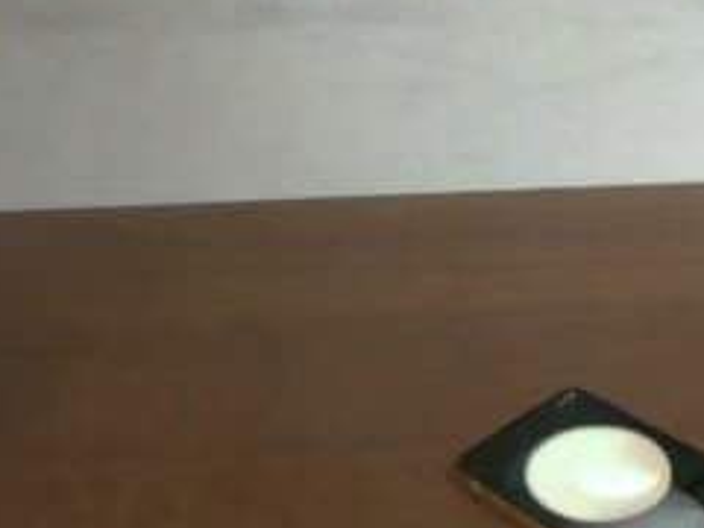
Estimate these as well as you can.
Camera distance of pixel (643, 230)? Roughly 0.546 m.
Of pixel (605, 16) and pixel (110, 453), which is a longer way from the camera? Pixel (605, 16).
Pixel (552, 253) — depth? Roughly 0.535 m.
